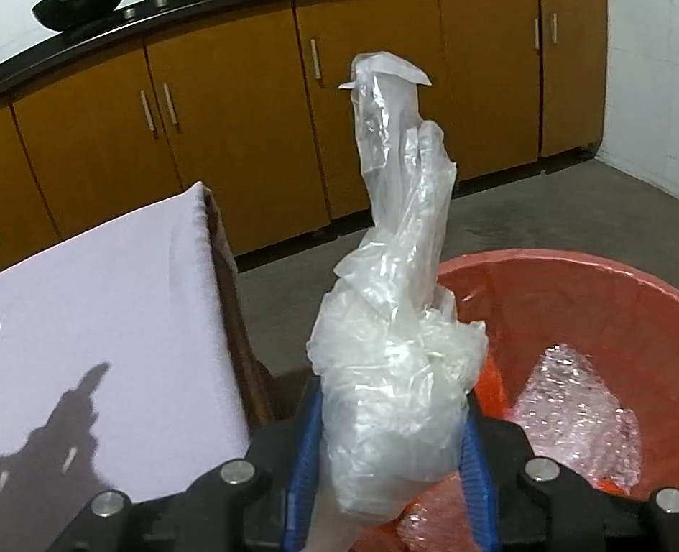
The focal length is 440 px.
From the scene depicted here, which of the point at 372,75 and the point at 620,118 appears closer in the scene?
the point at 372,75

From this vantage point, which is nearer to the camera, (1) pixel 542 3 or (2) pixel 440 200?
(2) pixel 440 200

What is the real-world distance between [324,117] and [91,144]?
59.6cm

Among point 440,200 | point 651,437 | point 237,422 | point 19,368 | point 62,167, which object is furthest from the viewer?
point 62,167

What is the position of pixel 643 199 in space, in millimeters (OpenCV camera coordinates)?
(1003, -262, 1206)

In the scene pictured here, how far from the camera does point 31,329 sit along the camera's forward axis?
332 mm

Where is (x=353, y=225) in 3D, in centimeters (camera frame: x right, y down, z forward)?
(4.2, -15.1, 132.0)

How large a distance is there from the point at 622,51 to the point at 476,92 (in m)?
0.629

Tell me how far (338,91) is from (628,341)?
0.966 m

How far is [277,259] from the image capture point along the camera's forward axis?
49.72 inches

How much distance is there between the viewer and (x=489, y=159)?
1.320 meters

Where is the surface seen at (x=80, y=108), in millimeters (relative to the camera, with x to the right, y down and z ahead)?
(-625, -390, 865)

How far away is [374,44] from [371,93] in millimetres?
1056

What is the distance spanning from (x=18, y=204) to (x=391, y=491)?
3.917ft

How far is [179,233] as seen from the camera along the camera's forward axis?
1.334 feet

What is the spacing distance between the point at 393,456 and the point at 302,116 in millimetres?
1084

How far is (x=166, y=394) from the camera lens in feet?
0.807

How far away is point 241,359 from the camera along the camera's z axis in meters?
0.263

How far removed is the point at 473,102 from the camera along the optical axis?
1.194 m

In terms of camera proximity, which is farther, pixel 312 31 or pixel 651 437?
pixel 312 31

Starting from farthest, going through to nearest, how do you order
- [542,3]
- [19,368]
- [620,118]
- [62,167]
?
[620,118] > [542,3] > [62,167] > [19,368]

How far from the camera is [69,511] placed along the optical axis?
18.6 cm

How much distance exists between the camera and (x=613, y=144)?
1379 millimetres
